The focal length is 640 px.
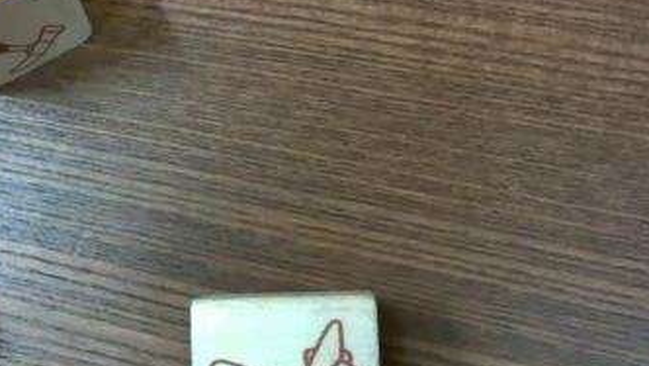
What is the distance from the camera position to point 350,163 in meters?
0.135

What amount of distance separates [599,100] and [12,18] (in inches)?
4.64

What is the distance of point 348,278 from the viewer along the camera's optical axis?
0.132 meters

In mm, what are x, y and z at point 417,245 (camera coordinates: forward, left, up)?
(134, -18, -13)

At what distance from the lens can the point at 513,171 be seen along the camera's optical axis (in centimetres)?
13.6

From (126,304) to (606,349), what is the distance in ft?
0.317

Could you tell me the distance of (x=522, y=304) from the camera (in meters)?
0.133

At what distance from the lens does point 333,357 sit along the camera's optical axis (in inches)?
3.96

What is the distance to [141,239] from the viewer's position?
132 mm

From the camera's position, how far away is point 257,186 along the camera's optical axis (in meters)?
0.134

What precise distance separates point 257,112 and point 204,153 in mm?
14

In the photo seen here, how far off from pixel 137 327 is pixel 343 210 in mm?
50

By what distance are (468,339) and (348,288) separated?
25mm

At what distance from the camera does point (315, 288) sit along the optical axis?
0.432ft

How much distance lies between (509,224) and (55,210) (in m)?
0.096

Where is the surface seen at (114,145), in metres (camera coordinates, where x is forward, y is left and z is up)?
(0.135, 0.046, 0.008)

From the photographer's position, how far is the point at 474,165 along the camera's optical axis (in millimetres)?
136

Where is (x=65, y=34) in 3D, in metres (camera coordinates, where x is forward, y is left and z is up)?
(0.130, 0.056, 0.032)
